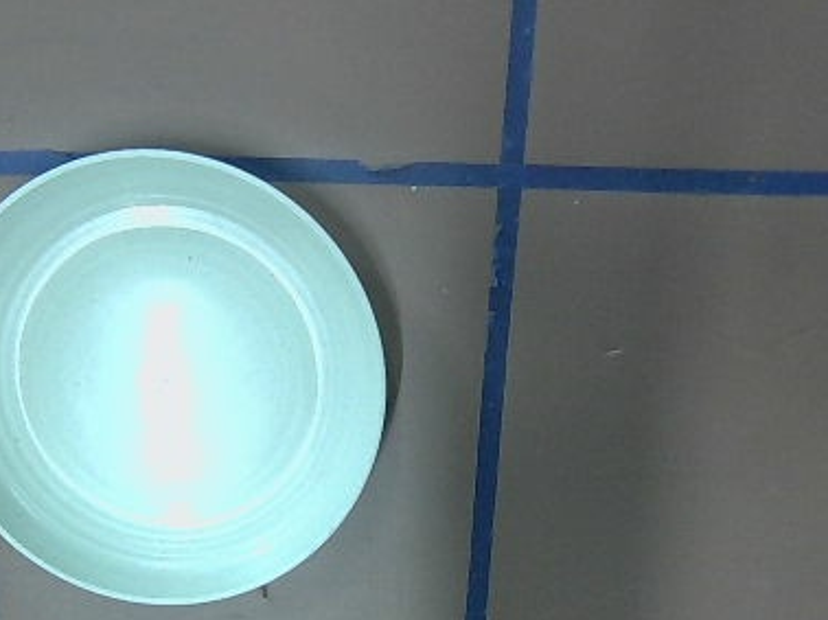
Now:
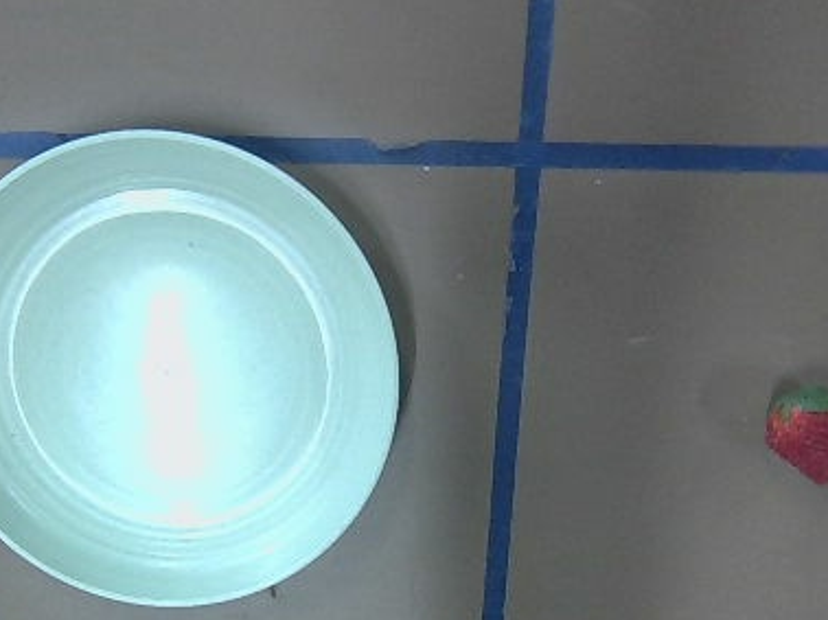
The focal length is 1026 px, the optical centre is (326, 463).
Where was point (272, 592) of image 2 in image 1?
[264, 593]
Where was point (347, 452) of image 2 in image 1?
[336, 457]
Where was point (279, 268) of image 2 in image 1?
[273, 281]
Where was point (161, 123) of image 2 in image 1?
[162, 143]
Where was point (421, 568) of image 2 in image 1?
[408, 571]
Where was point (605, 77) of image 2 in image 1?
[583, 104]
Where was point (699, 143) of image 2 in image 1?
[672, 167]
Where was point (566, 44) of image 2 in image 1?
[546, 73]
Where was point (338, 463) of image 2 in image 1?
[328, 468]
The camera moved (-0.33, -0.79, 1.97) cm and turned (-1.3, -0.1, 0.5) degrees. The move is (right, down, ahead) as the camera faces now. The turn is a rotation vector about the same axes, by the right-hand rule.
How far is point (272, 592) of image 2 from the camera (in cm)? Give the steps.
Same point in image 1: (264, 593)
Lens distortion: small
Corrected for the turn = (264, 593) rotated by (1.3, 0.1, -0.5) degrees = (267, 570)
Disparity in y = 570 - 592 = -22 px
Pixels from centre = 570 - 463 = 107 px
Depth = (focal length * move down - pixels from centre * move ahead) / disparity = (1026 * (-0.79) - 107 * 1.97) / (-22) = (-810.54 - 210.79) / (-22) = -1021.33 / (-22) = 46.4 cm
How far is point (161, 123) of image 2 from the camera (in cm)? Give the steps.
Same point in image 1: (162, 143)
Lens distortion: small
Corrected for the turn = (162, 143) rotated by (1.3, 0.1, -0.5) degrees = (160, 119)
Disparity in y = 119 - 123 = -4 px, too small to triangulate
Depth by eye: about 41.2 cm
